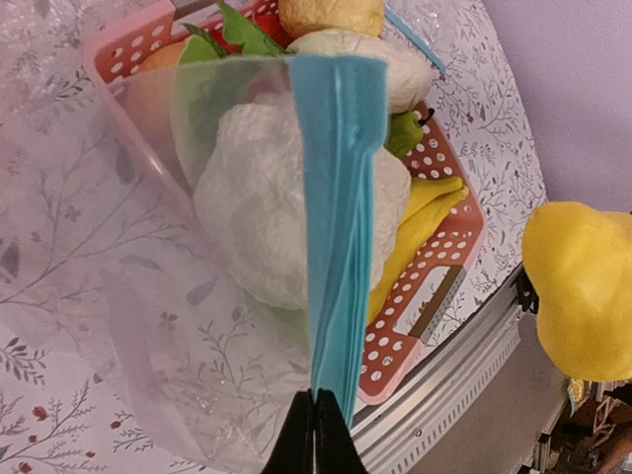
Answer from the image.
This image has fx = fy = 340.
How far away from the viewer does point (503,29) sit?
Answer:
I'd say 56.6 cm.
distance camera point (534,92)
Answer:
Depth: 57.6 cm.
What depth would a depth sensor at the camera report for point (156,356)?
Answer:
It's roughly 21.7 cm from the lens.
which one closer to camera, point (501,300) or point (437,329)?
Answer:
I'd say point (437,329).
distance from camera to point (503,430)?
Answer:
Looks like 47.7 cm.
What's the distance from my viewpoint to point (556,35)?
Answer:
Depth: 48.6 cm.
